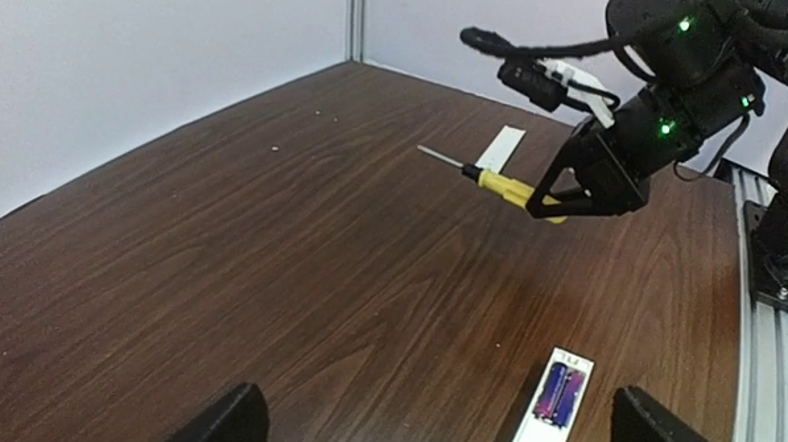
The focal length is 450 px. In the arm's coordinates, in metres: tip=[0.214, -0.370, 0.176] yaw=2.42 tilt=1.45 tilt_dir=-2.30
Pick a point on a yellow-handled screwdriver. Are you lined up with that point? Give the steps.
Yellow-handled screwdriver: pixel (511, 190)
Spot straight below the gripper: below the picture
Gap right in the picture ≈ 0.072 m
Gap up in the picture ≈ 0.267 m
Picture right, in the arm's axes = (cos(yaw), sin(yaw)) = (cos(2.42), sin(2.42)) = (-0.751, 0.661)
Picture up, in the arm's axes = (-sin(yaw), cos(yaw)) = (-0.661, -0.751)
Move = gap right · picture right + gap up · picture up = 0.072 · (-0.751, 0.661) + 0.267 · (-0.661, -0.751) = (-0.231, -0.153) m
Goal = tip + move = (0.214, -0.370) + (-0.231, -0.153) = (-0.017, -0.523) m
Length of the move = √((-0.231)² + (-0.153)²) = 0.277 m
Lined up (within 0.02 m)? 0.277 ≥ 0.02, so no
